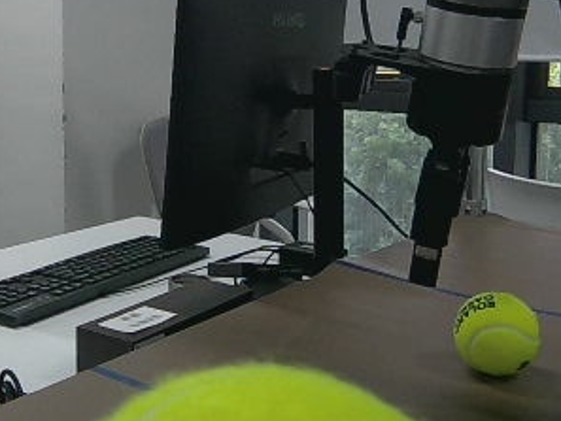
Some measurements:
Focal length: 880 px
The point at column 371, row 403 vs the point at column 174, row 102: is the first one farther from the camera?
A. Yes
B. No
B. No
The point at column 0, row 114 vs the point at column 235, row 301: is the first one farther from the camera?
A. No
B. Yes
B. Yes
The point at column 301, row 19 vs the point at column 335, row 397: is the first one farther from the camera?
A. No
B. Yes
B. Yes
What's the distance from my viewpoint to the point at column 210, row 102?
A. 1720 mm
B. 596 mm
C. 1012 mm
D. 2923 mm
C. 1012 mm
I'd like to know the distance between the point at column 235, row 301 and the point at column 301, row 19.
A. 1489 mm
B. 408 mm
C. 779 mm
B. 408 mm
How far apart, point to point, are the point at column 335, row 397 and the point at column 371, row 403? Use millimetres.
6 mm
